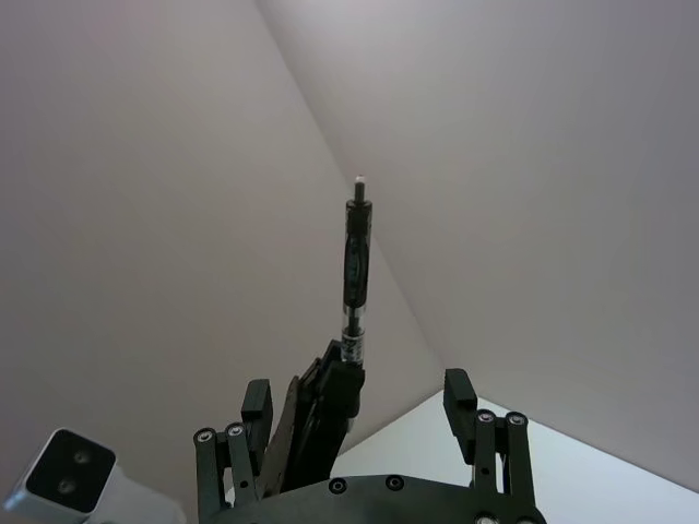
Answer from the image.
distance camera to the surface at x=258, y=273: 820mm
distance camera to the surface at x=655, y=112: 279mm
distance camera to the pen near x=355, y=263: 186mm
distance camera to the surface at x=546, y=69: 335mm
